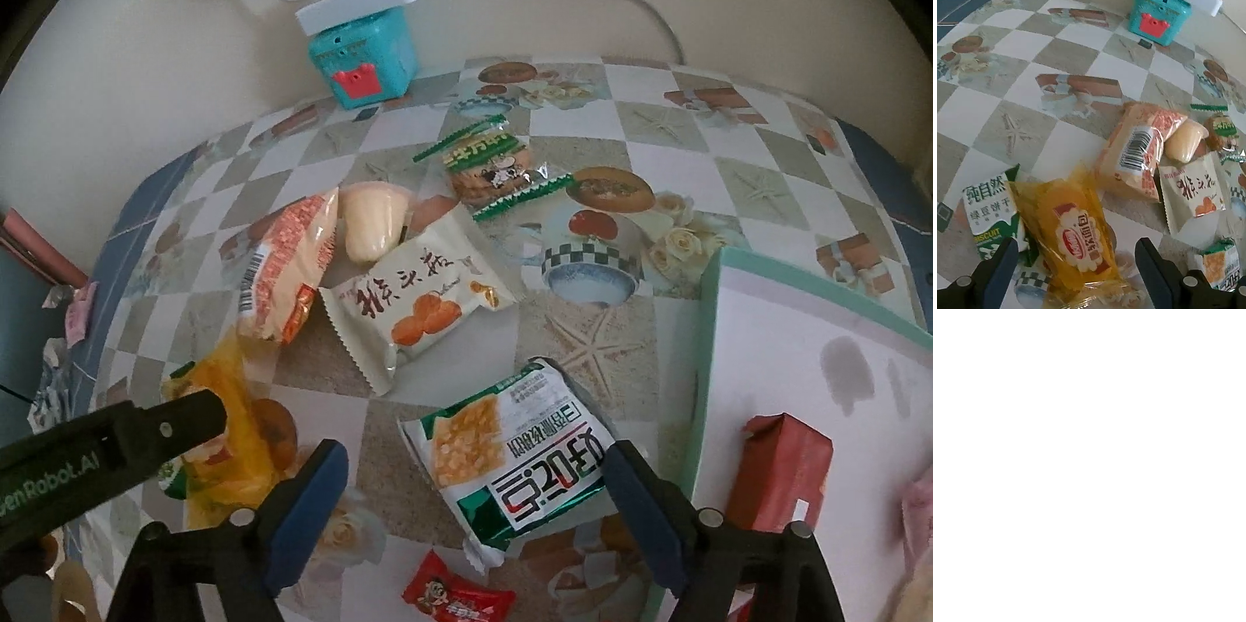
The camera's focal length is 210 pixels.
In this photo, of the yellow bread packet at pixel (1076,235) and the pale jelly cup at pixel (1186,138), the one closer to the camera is the yellow bread packet.
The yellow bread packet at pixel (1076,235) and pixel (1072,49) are 9in apart.
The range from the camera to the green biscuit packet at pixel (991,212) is 5in.
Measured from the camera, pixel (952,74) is 8in away.
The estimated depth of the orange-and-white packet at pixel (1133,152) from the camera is 6in.
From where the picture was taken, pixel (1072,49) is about 10in away.
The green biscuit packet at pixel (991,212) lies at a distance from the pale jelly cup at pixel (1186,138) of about 7in.
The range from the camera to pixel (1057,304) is 4in.
